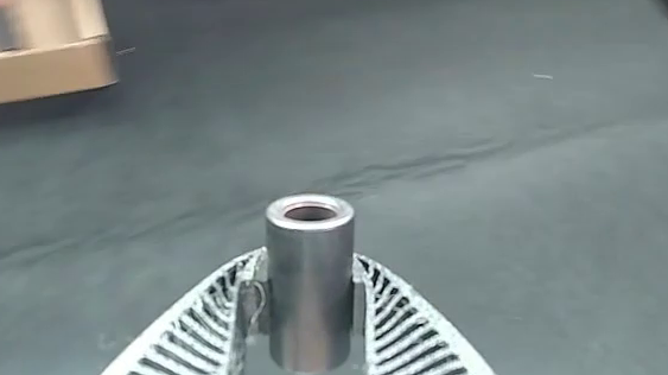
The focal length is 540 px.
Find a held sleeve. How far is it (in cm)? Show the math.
Pixel: (310, 294)
Endpoints: (268, 284), (352, 284)
Apparent size = 352 - 268 = 84 px
Physical size ≈ 1.9 cm
Distance = focal length · physical size / apparent size = 540 · 1.9 / 84 = 12.2 cm
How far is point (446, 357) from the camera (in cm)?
9.4
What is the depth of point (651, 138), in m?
0.382
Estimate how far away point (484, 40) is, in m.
0.409
